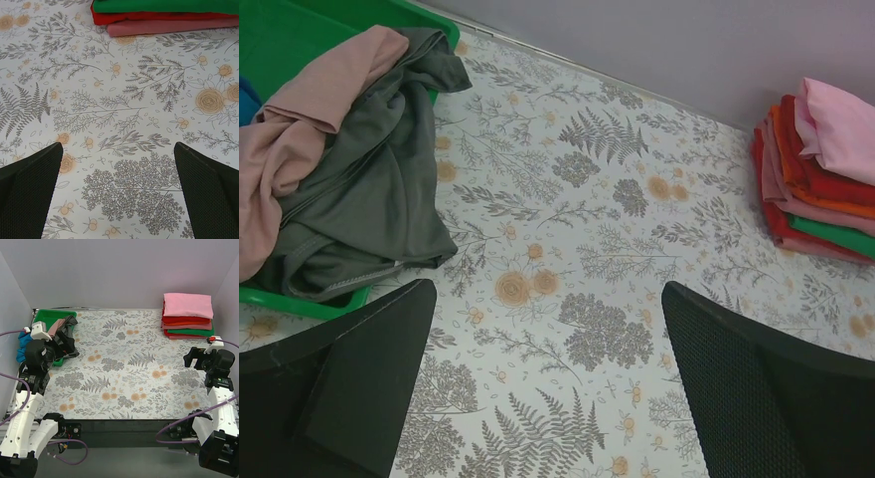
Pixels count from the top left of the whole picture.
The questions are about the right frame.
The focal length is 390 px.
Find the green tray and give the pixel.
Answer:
(289, 41)

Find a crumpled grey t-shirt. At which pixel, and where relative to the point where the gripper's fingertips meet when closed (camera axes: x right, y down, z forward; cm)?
(369, 189), offset (-15.5, -6.5, 18.7)

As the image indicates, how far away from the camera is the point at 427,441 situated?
13.82 inches

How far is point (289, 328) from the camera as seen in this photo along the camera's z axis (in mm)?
341

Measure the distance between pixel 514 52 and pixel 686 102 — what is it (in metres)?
0.332

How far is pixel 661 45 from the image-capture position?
0.610 metres

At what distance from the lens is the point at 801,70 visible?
0.650m

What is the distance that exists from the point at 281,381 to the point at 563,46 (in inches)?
25.39

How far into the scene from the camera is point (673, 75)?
661 mm

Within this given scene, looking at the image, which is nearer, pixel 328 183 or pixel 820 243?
pixel 328 183

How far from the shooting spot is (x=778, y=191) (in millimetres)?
609

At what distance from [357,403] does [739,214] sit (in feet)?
2.168

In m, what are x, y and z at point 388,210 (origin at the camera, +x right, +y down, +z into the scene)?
(-0.143, -0.028, 0.343)

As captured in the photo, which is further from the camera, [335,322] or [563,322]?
[563,322]

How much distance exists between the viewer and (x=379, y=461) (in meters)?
0.105

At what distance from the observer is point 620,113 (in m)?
0.617

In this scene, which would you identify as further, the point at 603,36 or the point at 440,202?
the point at 603,36

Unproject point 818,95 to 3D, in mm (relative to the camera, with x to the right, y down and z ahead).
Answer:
(419, -229, 598)

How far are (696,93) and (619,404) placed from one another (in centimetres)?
55.0
